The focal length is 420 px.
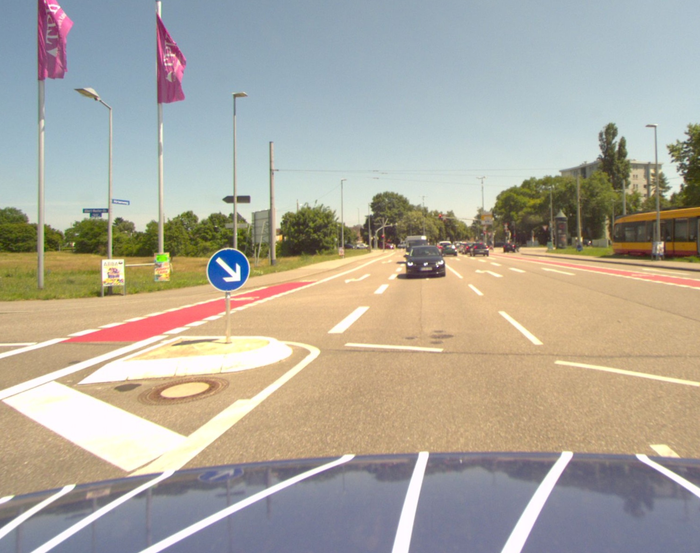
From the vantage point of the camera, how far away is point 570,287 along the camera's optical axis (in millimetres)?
12780

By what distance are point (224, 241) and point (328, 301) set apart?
196 ft

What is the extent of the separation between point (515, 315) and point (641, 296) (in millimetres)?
4683

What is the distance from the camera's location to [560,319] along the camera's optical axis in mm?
8084

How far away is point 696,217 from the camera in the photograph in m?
22.1

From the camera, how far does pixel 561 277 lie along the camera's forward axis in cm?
1609

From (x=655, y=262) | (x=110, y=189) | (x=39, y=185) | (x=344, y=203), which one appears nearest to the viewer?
(x=110, y=189)

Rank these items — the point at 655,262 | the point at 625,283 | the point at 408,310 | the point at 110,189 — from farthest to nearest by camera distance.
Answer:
the point at 655,262 > the point at 110,189 > the point at 625,283 > the point at 408,310

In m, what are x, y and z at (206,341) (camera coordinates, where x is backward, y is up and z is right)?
(-8.18, -1.10, -2.41)

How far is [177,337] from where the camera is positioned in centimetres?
868

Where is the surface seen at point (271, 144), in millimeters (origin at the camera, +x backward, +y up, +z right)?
(-31845, 9692, -5398)

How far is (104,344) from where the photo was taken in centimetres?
856

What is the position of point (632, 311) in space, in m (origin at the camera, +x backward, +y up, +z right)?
(-8.29, -0.79, 6.10)

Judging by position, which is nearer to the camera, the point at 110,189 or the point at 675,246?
the point at 110,189

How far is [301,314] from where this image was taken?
10594 millimetres

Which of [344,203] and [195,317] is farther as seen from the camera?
[344,203]

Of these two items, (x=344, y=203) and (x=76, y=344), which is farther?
(x=344, y=203)

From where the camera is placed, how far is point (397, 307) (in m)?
11.0

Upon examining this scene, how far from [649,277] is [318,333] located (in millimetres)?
14319

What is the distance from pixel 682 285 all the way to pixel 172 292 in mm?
18142

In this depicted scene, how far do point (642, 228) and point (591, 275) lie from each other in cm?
1952

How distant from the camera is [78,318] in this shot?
1206cm

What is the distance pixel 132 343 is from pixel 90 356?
2.81 feet
